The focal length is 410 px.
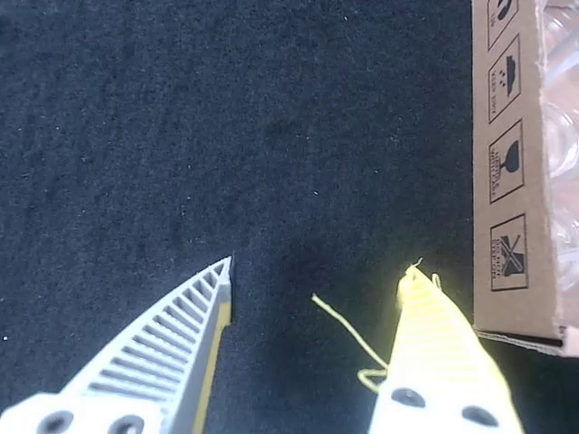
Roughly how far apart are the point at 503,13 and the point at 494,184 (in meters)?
0.063

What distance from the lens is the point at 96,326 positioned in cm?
15.4

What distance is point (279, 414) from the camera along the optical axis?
0.146 metres

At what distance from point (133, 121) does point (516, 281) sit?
154 millimetres

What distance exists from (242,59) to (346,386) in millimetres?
141

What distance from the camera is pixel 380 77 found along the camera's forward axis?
0.590 ft

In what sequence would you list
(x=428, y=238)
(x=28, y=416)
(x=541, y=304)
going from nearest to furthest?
(x=28, y=416), (x=541, y=304), (x=428, y=238)

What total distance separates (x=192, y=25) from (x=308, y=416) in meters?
0.169

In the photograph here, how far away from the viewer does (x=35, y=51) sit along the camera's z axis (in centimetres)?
18.3

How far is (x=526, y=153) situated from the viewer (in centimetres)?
12.6

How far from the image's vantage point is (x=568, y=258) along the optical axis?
0.156 metres

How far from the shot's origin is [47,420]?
0.069m

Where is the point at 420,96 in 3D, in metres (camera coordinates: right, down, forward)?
(0.060, -0.050, 0.177)

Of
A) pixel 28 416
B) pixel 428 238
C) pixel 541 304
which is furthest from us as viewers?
pixel 428 238

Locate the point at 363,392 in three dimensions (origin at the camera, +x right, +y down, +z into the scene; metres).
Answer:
(0.030, 0.065, 0.148)

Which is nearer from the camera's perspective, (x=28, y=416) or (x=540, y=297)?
(x=28, y=416)

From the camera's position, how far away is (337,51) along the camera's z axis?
0.602ft

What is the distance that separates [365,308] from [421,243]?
3.4 centimetres

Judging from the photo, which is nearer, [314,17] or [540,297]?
[540,297]

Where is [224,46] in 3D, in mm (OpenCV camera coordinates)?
(-24, -74, 184)

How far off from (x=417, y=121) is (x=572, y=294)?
8.8cm

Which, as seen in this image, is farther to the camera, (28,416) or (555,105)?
(555,105)

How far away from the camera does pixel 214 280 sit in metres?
0.122
